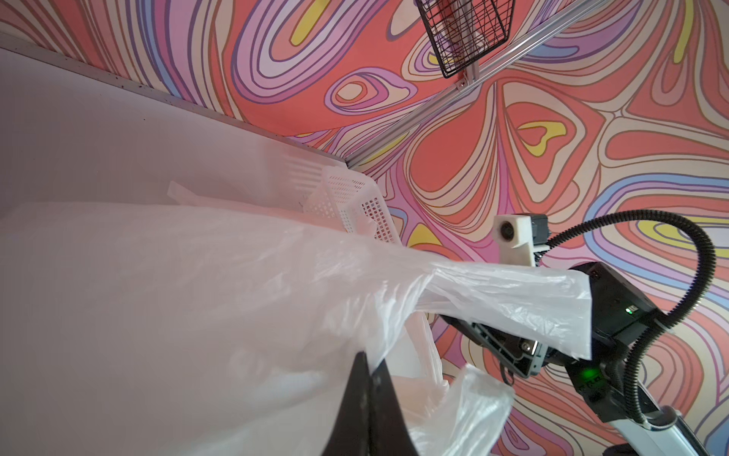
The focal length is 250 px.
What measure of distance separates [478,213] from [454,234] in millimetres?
89

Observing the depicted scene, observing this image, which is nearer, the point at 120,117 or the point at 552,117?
the point at 120,117

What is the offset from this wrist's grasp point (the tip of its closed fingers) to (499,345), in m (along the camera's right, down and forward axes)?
(0.118, 0.051, 0.131)

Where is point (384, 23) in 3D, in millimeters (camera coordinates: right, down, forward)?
(36, -358, 485)

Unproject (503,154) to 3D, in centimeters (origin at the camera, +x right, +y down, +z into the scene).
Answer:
(38.3, -18.2, 70.9)

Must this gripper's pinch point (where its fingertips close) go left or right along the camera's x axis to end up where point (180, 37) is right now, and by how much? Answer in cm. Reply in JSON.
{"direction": "left", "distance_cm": 26.6}

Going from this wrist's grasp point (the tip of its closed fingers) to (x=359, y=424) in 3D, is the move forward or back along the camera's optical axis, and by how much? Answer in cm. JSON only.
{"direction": "back", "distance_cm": 3.2}

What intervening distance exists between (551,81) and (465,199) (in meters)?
0.347

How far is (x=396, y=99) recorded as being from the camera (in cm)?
71.7

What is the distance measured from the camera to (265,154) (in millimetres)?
543

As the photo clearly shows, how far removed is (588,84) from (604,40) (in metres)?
0.099

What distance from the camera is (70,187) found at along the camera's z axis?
263 millimetres

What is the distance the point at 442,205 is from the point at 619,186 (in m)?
0.408

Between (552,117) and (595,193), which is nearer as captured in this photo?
(595,193)

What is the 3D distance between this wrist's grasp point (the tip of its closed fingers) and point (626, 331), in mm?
327

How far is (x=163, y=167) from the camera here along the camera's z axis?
35.3 centimetres

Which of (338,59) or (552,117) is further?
(552,117)

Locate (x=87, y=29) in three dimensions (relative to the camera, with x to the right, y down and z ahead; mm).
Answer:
(-343, -224, 313)

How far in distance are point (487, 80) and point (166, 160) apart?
792 mm

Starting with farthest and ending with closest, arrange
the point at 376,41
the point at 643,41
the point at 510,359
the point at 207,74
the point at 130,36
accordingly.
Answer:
the point at 643,41
the point at 376,41
the point at 207,74
the point at 130,36
the point at 510,359

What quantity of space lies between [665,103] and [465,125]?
416 mm

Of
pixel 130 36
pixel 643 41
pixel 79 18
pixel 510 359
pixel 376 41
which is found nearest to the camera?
pixel 510 359

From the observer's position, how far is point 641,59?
584 millimetres

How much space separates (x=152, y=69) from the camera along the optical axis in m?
0.385

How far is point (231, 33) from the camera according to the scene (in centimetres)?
38.9

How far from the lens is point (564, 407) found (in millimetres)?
661

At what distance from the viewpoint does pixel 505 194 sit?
70.8 centimetres
